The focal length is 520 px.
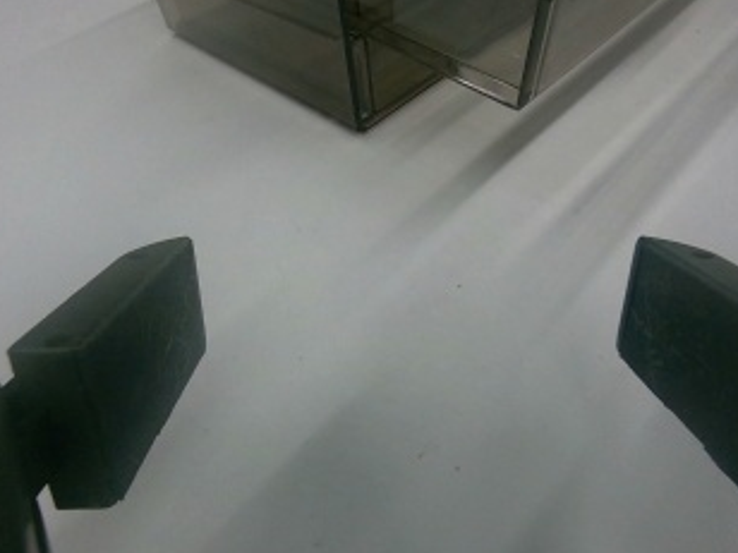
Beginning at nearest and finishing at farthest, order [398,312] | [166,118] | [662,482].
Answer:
[662,482] → [398,312] → [166,118]

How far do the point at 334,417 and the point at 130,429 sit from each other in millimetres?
56

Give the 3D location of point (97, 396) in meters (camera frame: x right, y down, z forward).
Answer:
(-0.034, 0.015, 0.066)

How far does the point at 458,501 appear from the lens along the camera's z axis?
108 millimetres

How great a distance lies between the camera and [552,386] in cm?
12.1

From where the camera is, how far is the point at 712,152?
0.167 metres

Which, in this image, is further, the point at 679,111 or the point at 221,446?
the point at 679,111

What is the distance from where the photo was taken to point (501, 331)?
0.434 feet

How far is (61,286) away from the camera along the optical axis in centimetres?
15.7

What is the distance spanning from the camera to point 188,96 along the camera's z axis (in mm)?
217

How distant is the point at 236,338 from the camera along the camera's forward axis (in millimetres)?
139

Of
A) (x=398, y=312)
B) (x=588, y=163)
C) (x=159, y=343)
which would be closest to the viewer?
(x=159, y=343)

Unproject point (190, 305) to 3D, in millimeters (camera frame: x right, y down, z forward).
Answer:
(-32, 5, 93)

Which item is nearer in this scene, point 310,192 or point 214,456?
point 214,456

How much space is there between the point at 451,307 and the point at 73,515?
0.328 feet

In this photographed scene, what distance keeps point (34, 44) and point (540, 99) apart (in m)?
0.250

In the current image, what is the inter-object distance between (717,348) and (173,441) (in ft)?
0.364

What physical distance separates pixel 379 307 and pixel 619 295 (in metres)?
0.063

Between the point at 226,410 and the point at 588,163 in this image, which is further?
the point at 588,163

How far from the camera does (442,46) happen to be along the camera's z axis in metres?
0.139

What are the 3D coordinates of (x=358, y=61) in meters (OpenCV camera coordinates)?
(-0.004, -0.069, 0.165)

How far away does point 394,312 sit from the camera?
139 millimetres

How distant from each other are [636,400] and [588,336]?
0.062ft
